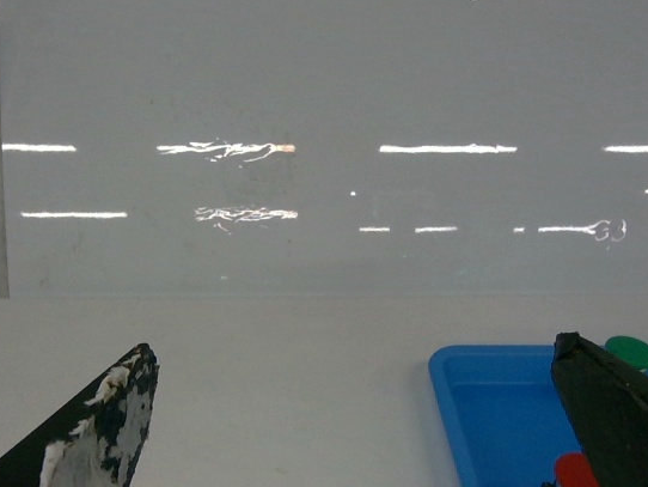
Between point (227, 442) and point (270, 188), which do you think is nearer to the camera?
point (227, 442)

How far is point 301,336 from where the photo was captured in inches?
21.15

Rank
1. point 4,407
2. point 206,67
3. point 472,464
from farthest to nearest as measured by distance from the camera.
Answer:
point 206,67 → point 4,407 → point 472,464

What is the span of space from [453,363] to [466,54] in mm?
368

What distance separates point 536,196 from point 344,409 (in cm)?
37.2

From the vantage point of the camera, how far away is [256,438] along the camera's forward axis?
417mm

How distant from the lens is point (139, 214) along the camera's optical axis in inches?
23.67

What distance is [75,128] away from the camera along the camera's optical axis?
58.2cm

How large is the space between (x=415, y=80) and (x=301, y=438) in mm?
426

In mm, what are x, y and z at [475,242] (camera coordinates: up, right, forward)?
(1, 193, 622)

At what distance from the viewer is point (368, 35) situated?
57.7 cm

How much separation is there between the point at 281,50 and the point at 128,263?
324 mm

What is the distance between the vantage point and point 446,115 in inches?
23.56

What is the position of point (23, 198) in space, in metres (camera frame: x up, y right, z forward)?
(0.056, -0.372, 0.592)

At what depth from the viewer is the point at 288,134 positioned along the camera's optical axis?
23.33 inches

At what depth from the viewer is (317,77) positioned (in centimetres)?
58.2

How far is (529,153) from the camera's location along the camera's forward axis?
0.61 metres

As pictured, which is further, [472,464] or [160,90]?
[160,90]

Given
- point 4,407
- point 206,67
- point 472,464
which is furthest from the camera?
point 206,67

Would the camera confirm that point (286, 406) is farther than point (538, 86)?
No

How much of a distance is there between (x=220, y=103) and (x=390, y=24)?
22.3cm

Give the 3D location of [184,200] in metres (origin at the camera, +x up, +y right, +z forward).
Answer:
(0.053, -0.174, 0.601)

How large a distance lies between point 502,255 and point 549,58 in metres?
0.25
